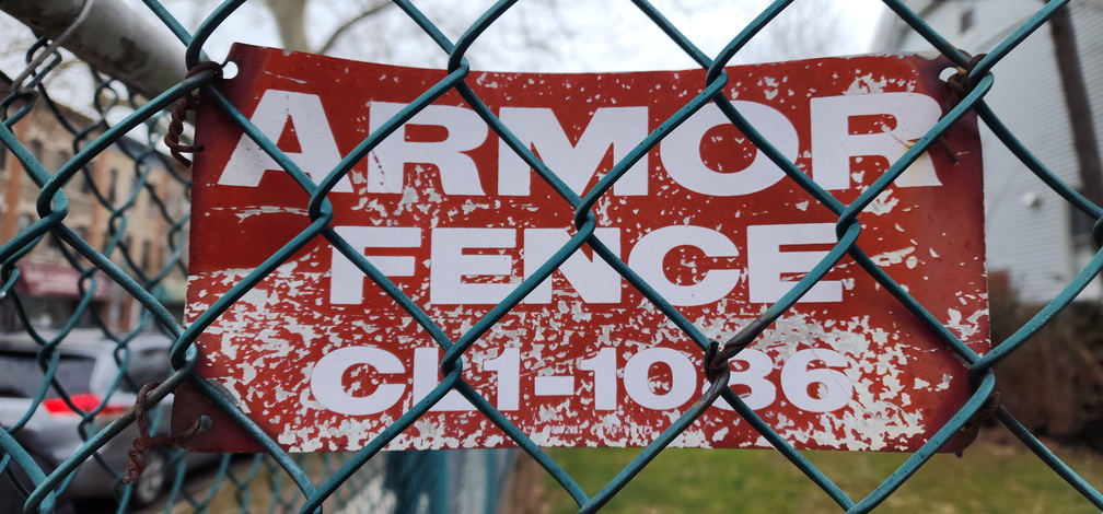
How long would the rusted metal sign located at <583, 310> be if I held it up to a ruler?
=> 223 mm.
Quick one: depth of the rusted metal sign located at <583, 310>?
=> 202 mm.
